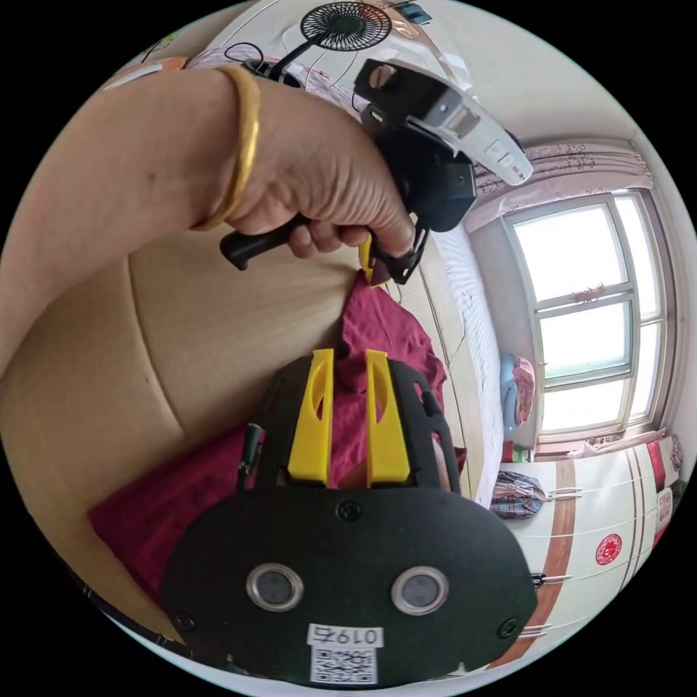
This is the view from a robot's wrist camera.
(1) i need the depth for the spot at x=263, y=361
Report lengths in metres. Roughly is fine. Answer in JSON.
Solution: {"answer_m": 0.15}
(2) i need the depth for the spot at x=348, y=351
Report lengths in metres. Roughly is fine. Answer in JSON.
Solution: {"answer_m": 0.20}
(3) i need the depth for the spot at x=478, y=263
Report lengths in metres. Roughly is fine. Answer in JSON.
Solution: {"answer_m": 1.44}
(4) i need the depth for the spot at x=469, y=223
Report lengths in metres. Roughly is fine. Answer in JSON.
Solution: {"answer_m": 1.28}
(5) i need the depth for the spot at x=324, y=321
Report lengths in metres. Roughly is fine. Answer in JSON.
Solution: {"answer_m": 0.20}
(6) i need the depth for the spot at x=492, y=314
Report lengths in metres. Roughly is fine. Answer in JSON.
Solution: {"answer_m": 1.54}
